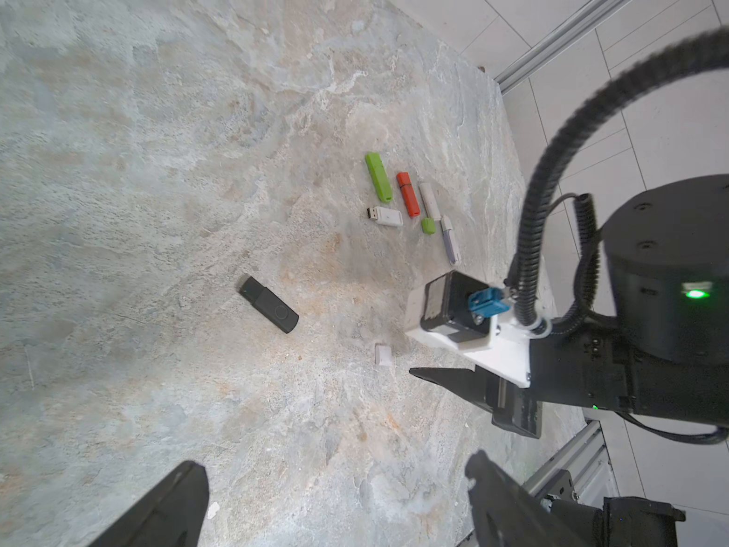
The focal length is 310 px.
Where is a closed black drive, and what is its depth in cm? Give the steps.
Position in the image: (269, 304)
Opposite edges: (243, 283), (295, 326)
Size in the image = sqrt((295 - 243)^2 + (326 - 283)^2) = 67 px
Physical size: about 5.3 cm
Depth = focal length * physical size / size in the image = 310 * 5.3 / 67 = 24.5 cm
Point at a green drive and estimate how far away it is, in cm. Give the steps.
Position in the image: (379, 176)
Opposite edges: (371, 152), (388, 203)
Size in the image = sqrt((388 - 371)^2 + (203 - 152)^2) = 54 px
Physical size: about 6.0 cm
Depth = focal length * physical size / size in the image = 310 * 6.0 / 54 = 34.4 cm
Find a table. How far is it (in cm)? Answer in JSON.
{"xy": [334, 401], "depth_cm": 27.7}
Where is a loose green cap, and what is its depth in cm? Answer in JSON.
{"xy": [428, 225], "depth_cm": 40.7}
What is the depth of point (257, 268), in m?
0.259
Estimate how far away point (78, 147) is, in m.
0.200
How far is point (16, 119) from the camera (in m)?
0.185
